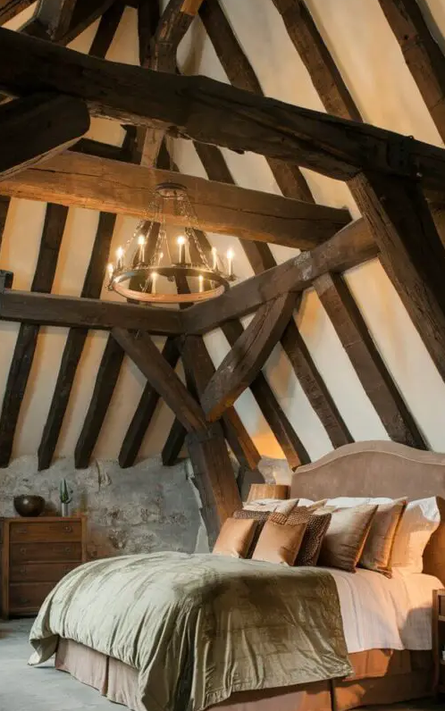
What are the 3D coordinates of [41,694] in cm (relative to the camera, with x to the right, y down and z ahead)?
(-96, 180, 417)

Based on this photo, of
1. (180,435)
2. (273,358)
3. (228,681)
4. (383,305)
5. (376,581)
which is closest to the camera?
(228,681)

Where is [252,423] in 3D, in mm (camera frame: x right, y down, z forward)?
(266, 609, 6985)

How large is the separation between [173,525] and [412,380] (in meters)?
3.99

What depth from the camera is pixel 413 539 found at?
4.54 metres

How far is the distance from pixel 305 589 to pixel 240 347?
246 cm

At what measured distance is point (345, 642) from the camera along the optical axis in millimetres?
3922

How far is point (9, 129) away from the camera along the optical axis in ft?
8.96

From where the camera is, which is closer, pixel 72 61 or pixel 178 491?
pixel 72 61

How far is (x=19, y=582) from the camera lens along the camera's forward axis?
6.74m

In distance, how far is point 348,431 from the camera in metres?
5.80

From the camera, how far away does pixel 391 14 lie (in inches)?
157

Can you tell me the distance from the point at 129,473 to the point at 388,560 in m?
4.05

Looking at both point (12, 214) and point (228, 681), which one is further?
point (12, 214)

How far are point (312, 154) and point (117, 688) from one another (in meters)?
2.81

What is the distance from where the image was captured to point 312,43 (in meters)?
4.49

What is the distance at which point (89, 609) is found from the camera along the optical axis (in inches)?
166

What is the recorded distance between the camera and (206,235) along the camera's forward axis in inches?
257

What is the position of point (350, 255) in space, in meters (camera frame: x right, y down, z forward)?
(0.80, -0.63, 4.89)

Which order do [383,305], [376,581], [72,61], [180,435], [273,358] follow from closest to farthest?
1. [72,61]
2. [376,581]
3. [383,305]
4. [273,358]
5. [180,435]

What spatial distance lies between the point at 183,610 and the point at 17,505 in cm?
388

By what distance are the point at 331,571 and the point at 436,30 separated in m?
2.89

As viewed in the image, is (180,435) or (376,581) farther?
(180,435)
